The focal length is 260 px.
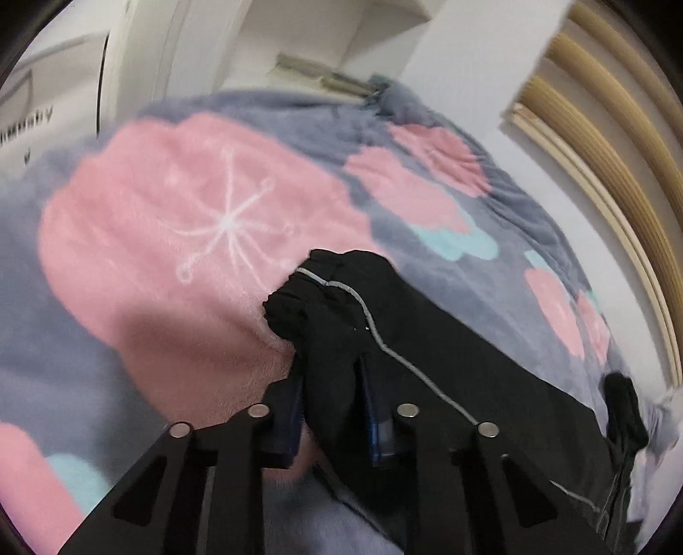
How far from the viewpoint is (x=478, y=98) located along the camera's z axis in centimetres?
46.8

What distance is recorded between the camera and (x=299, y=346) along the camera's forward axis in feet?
0.388

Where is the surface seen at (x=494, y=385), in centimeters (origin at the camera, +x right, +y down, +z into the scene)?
(11.6, 6.8, 15.8)

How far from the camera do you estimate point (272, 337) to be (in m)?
0.119

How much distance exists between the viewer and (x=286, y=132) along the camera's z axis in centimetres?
24.3

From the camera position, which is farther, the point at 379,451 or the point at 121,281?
the point at 121,281

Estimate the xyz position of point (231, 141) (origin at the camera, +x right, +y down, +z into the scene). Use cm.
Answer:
(-8.3, -11.9, 17.2)

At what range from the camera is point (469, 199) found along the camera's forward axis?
0.442 m

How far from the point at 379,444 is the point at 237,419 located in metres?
0.043

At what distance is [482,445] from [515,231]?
22.06 inches

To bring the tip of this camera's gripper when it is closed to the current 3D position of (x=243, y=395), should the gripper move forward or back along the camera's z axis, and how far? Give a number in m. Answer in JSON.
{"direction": "back", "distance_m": 0.031}

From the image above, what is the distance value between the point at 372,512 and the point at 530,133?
2.501 feet

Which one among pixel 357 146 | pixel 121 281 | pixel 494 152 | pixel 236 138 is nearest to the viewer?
pixel 121 281

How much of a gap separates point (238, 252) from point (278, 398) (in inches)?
3.15

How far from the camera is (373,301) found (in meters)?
0.145

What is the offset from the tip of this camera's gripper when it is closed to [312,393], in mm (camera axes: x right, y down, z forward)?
(-9, 5, -32)

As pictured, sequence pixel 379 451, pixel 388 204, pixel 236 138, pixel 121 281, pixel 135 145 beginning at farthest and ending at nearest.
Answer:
pixel 388 204 → pixel 236 138 → pixel 135 145 → pixel 121 281 → pixel 379 451

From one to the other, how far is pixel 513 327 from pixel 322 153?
0.271 m

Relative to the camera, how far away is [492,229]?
0.392m

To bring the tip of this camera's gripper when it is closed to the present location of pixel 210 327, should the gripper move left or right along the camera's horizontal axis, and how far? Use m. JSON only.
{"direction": "left", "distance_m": 0.055}

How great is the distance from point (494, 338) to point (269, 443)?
0.674ft

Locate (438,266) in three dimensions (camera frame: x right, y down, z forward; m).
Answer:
(0.092, -0.023, 0.225)

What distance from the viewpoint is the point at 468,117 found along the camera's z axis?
515 millimetres

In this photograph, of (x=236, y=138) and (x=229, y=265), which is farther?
(x=236, y=138)

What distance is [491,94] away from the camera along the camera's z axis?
0.438 meters

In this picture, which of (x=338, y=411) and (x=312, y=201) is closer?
(x=338, y=411)

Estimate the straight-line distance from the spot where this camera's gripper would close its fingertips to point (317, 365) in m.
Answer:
0.027
